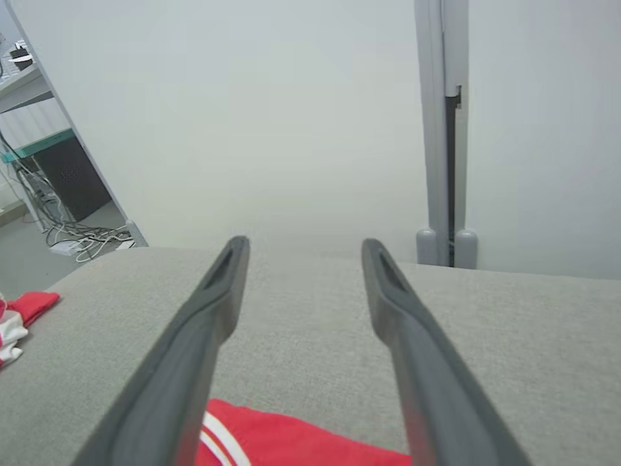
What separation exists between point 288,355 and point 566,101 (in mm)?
493

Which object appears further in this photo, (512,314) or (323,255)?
(323,255)

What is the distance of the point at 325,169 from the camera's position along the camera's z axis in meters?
0.650

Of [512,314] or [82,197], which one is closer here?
[512,314]

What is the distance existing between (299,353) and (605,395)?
0.739 feet

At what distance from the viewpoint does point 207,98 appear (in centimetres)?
68.0

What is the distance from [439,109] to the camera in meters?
0.505

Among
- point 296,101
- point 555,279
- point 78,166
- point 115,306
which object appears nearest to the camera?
point 555,279

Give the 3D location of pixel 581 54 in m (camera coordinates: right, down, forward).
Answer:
(0.350, -0.230, 0.389)

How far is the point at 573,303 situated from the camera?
278 mm

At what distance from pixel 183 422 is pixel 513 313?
0.305m

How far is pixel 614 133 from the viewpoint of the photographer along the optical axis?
0.416 meters

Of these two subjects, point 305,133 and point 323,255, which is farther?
point 323,255

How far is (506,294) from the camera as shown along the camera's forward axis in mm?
305

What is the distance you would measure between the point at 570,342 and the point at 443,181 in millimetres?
374

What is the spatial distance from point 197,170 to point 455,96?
2.008 feet

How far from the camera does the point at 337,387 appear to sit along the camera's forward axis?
0.822 feet

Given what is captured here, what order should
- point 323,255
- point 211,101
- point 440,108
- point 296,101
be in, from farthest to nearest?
point 323,255, point 211,101, point 296,101, point 440,108

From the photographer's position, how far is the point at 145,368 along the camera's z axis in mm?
63

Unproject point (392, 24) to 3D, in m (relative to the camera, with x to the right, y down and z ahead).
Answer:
(0.124, -0.313, 0.466)

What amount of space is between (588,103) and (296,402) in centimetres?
52.3

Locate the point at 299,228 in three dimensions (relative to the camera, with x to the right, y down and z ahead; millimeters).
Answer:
(-26, -11, 767)

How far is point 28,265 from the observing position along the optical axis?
150.1 cm
